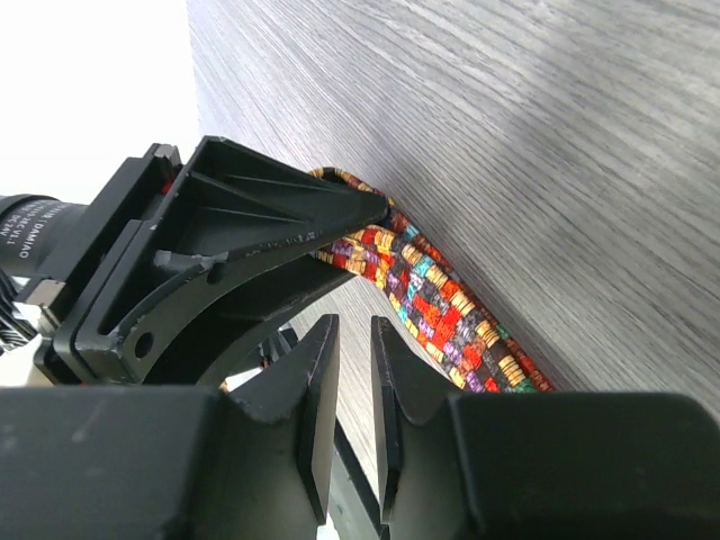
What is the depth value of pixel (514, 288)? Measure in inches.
5.6 inches.

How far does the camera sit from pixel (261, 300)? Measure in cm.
18.5 centimetres.

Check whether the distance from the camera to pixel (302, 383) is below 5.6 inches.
Yes.

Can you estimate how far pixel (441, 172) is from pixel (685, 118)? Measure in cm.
8.1 centimetres.

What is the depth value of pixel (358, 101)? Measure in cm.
20.0 centimetres.

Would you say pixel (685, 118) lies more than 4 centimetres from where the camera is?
Yes.

